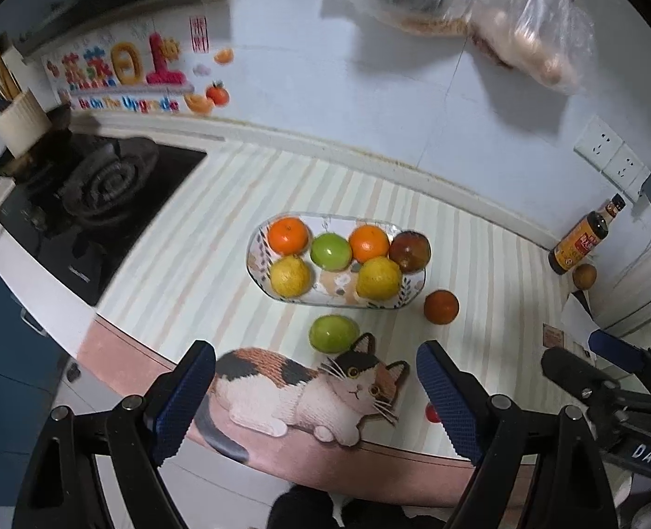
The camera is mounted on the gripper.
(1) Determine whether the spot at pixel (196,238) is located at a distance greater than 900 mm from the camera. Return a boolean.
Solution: false
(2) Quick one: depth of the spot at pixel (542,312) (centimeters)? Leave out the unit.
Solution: 45.1
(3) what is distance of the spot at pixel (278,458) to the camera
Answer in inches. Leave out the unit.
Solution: 11.8
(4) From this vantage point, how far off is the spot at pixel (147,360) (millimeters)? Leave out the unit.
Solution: 336
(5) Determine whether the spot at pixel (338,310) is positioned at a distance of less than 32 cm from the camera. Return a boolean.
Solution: false
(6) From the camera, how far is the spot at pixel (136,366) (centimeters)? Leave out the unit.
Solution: 32.8
